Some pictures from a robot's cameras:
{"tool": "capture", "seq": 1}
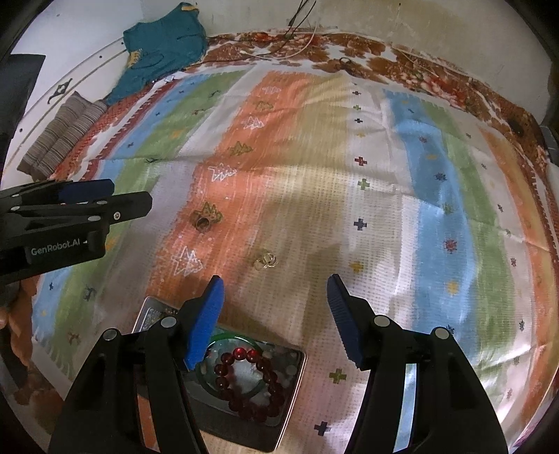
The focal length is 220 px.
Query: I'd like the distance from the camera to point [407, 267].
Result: 216 mm.
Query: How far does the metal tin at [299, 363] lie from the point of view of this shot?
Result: 131 mm.
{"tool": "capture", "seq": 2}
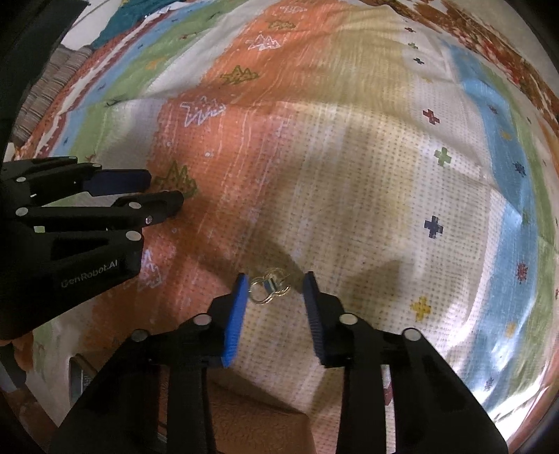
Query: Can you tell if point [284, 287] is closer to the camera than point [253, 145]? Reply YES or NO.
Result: YES.
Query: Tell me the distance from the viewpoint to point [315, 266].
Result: 125 mm.
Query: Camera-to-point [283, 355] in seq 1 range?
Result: 174 mm.
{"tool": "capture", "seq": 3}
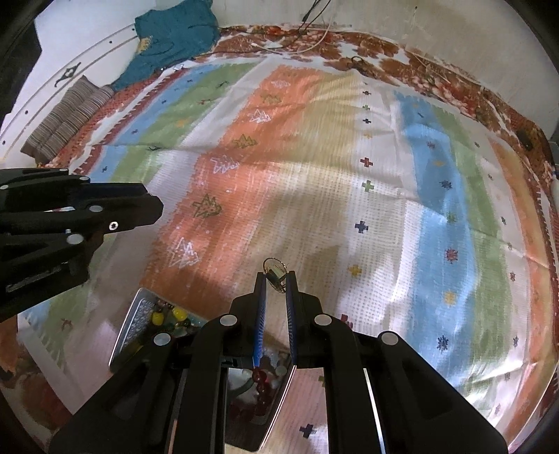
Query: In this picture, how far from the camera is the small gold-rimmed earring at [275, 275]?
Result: 121 mm.
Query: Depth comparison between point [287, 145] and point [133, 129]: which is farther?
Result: Point [133, 129].
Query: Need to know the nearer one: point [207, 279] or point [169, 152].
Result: Point [207, 279].
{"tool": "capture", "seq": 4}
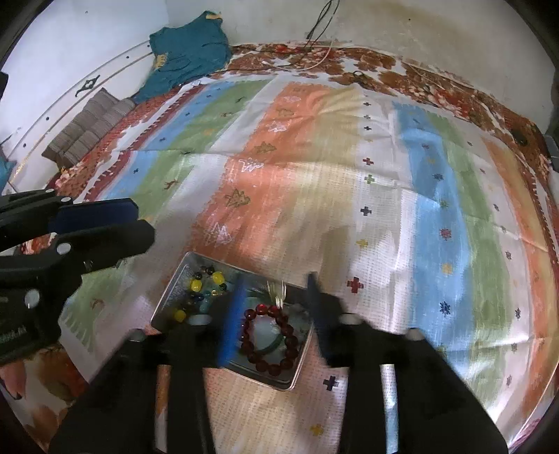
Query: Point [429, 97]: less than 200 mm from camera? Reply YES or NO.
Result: NO.
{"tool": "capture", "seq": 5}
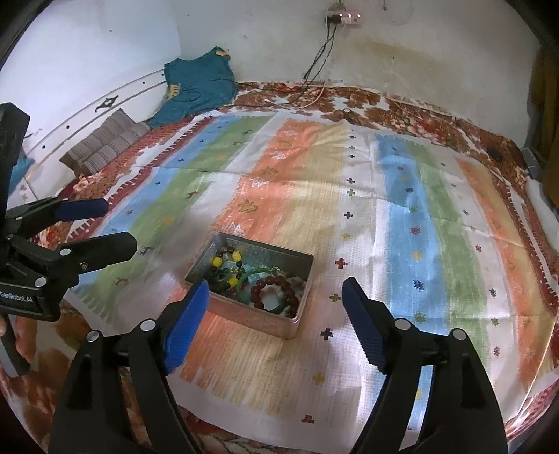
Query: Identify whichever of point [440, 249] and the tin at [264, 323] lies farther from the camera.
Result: Point [440, 249].
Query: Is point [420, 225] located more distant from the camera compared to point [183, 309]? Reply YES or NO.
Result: YES.
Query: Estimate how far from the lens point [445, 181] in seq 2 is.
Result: 123 mm.
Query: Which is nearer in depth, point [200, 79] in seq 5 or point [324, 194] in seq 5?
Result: Point [324, 194] in seq 5.
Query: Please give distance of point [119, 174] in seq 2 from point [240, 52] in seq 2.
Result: 185 mm.
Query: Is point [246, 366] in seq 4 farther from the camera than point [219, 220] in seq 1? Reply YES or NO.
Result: NO.
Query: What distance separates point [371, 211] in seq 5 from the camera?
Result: 384 mm.
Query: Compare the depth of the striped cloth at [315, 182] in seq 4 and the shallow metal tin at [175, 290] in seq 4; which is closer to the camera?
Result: The shallow metal tin.
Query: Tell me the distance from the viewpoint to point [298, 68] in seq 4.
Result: 606 mm.
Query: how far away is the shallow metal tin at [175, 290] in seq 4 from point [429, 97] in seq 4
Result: 872 mm.
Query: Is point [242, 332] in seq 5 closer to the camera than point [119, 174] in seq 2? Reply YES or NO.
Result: NO.
